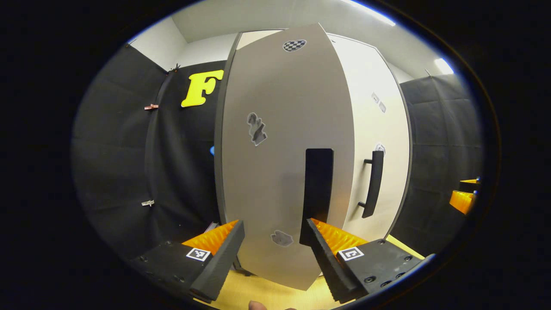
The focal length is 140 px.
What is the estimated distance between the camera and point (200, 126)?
749 mm

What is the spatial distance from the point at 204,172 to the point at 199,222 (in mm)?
423

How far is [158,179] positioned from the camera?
26.43 inches

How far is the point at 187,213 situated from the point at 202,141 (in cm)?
57.3

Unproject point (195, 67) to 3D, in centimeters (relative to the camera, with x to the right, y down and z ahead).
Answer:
(-62.8, -80.4, 72.5)

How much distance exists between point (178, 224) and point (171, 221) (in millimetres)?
65

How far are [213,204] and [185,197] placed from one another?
205mm

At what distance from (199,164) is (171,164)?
0.692ft

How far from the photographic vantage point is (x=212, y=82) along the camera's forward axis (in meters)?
0.754

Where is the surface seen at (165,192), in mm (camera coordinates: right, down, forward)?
(-742, 274, 690)

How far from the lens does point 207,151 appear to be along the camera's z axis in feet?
2.497

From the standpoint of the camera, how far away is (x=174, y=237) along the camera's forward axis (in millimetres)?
679

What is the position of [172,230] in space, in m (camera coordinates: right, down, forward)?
(-0.778, 0.634, 0.682)

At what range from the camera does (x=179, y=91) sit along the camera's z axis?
0.706 meters

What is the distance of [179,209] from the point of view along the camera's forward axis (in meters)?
0.721

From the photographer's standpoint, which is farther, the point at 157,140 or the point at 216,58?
the point at 216,58

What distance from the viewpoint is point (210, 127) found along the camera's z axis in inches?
29.95

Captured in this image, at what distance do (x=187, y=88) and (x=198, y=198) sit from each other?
86.7cm

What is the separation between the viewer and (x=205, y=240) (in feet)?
0.280
